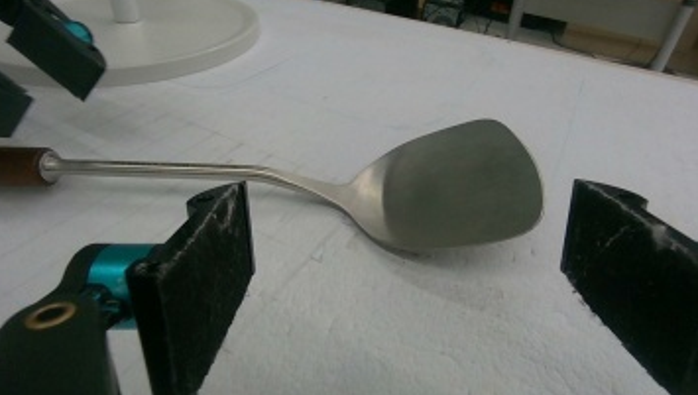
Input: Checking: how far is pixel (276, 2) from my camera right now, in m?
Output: 0.448 metres
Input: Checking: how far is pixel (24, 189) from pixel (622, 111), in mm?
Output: 345 millimetres
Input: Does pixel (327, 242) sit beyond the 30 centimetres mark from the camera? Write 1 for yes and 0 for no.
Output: 0
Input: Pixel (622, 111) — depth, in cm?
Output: 27.9 centimetres
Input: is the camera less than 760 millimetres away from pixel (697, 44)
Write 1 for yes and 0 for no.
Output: 0
